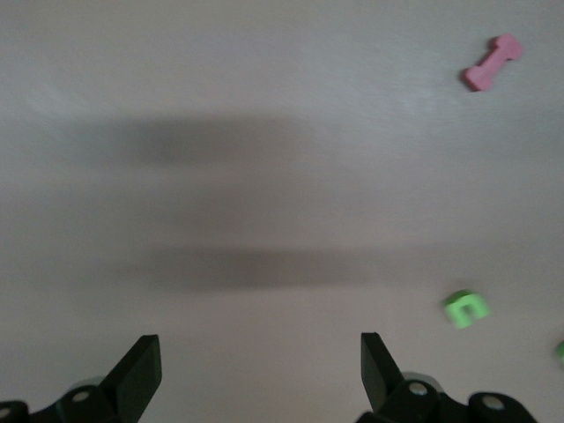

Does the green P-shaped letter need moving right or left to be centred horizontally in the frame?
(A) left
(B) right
(A) left
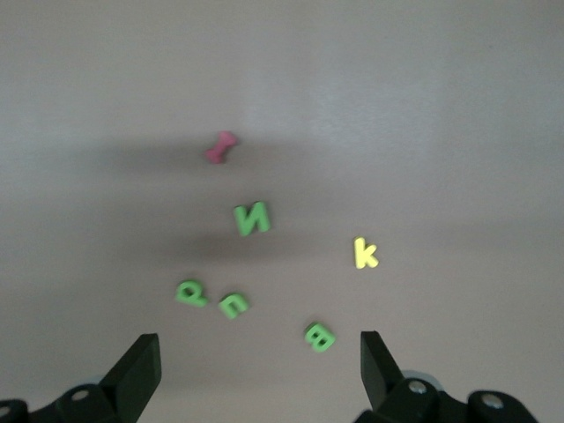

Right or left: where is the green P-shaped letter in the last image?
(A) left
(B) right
(A) left
